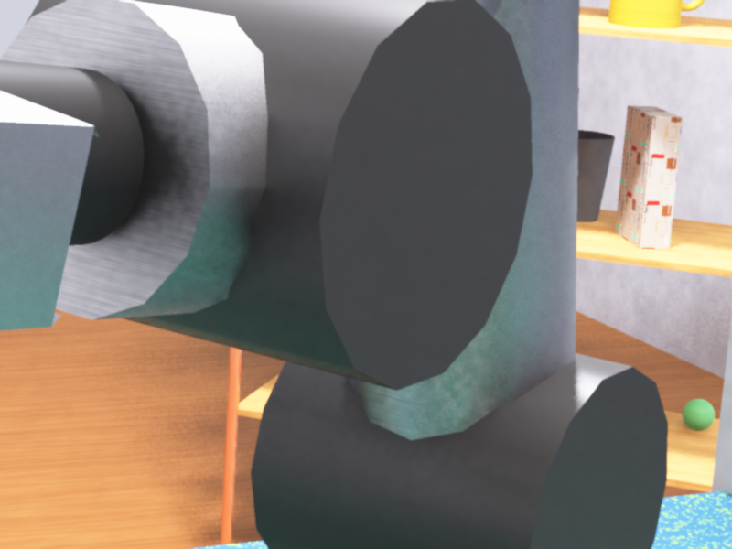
depth of the spot at [466, 203]
Report lengths in inches.
18.7 in
How far do you reckon the spot at [640, 454] is from the spot at [399, 397] (inches)?
3.7 in
Estimate how far the spot at [709, 168] lies from the spot at [462, 380] in the physical scene. Report lengths in inches.
125.0 in
Work out how far the spot at [466, 203] is from the spot at [582, 242]. Report lengths in inches.
69.6 in
